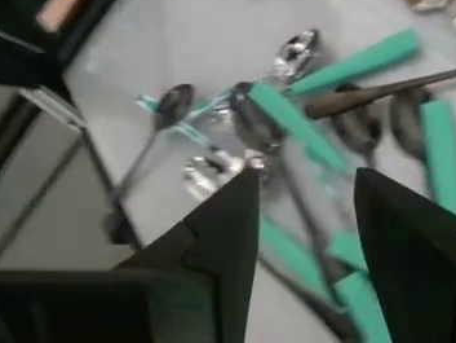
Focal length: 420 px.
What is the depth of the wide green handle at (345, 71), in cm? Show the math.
Actual size ≈ 10.3 cm
Edge pixels: (299, 94), (416, 38)
Apparent size = √((416 − 299)² + (94 − 38)²) = 130 px
Depth = focal length × actual size / apparent size = 420 × 10.3 / 130 = 33.3 cm
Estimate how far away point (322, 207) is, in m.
0.325
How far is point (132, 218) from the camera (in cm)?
44.2
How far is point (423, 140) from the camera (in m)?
0.289
